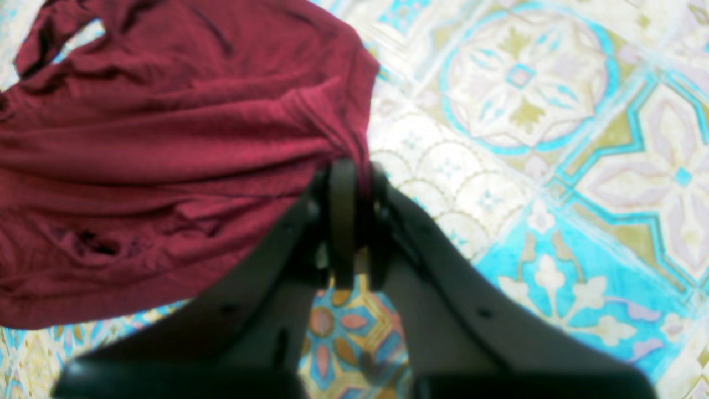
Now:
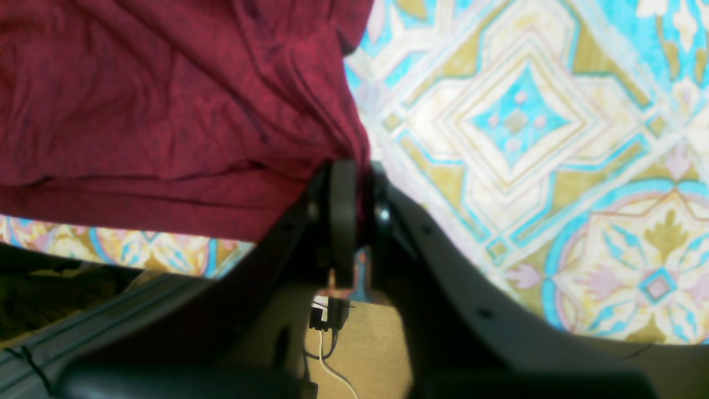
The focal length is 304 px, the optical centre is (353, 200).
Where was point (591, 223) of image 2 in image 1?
out of view
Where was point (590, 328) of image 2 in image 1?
out of view
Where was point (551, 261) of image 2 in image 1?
out of view
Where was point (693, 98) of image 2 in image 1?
out of view
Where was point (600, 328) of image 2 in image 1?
out of view
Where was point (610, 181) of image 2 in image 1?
out of view
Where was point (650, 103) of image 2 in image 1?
out of view
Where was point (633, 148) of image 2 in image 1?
out of view
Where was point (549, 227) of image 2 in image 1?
out of view
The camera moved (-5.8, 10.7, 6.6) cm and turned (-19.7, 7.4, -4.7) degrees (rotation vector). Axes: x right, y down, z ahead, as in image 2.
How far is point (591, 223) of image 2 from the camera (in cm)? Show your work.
Match in image 1: out of view, so can't triangulate
Depth ≈ 12.6 cm
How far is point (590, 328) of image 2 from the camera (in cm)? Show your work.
Match in image 1: out of view, so can't triangulate
Depth ≈ 13.1 cm
